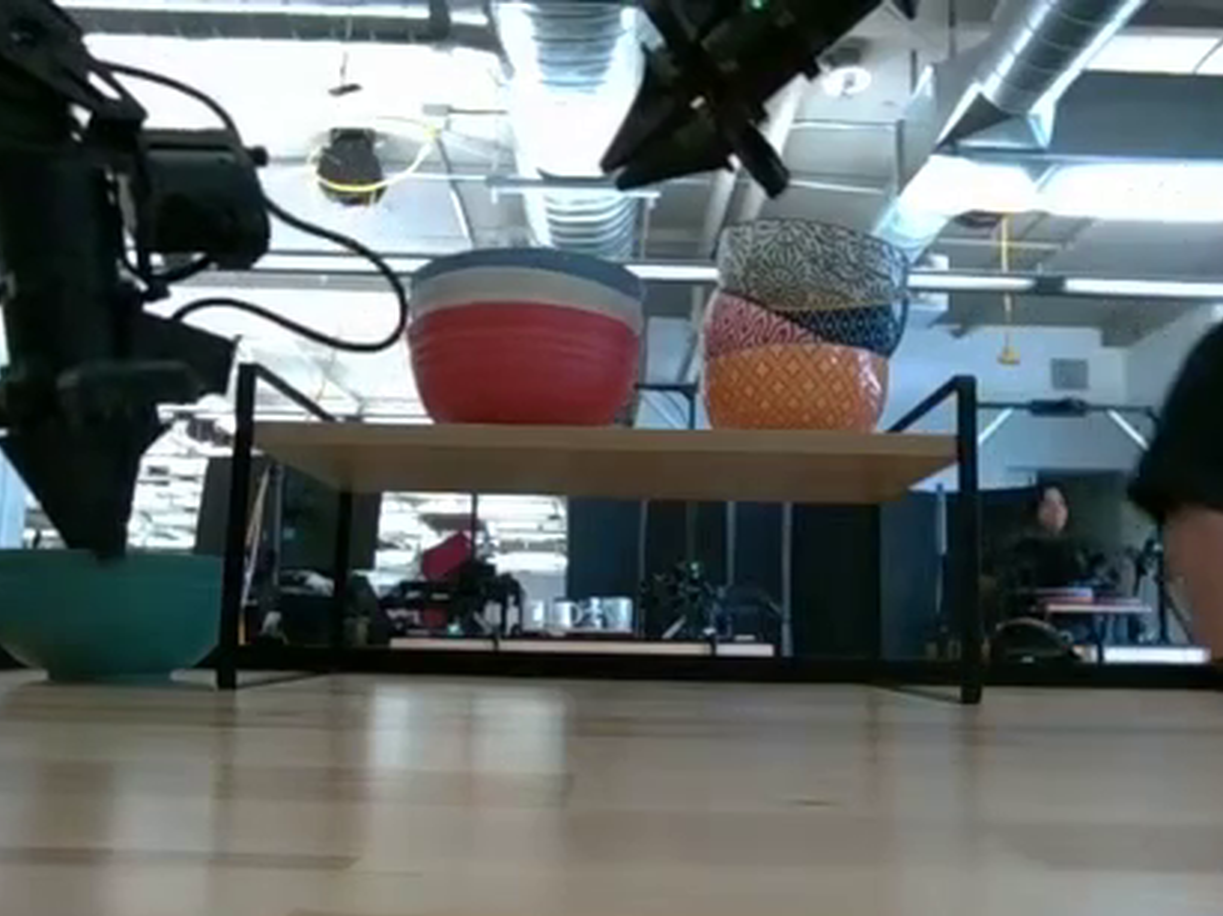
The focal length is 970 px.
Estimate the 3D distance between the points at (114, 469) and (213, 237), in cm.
14.1
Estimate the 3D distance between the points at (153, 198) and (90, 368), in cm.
12.7
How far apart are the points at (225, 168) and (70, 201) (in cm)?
8.7
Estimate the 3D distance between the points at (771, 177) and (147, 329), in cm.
40.8
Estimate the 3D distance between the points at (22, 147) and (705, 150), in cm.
39.2
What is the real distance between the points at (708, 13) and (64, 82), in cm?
37.1
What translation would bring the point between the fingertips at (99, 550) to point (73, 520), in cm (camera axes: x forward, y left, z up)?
0.8, 1.9, 1.6
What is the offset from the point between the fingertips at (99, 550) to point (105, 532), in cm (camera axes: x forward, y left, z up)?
-2.2, -1.5, 1.0
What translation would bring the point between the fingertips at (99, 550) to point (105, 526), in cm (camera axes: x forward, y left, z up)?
-2.3, -1.5, 1.3
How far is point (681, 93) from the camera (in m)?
0.590
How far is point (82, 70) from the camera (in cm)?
48.7
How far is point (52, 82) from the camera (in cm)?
47.8
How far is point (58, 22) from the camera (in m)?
0.481
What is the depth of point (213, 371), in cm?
54.7
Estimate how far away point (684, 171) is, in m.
0.648
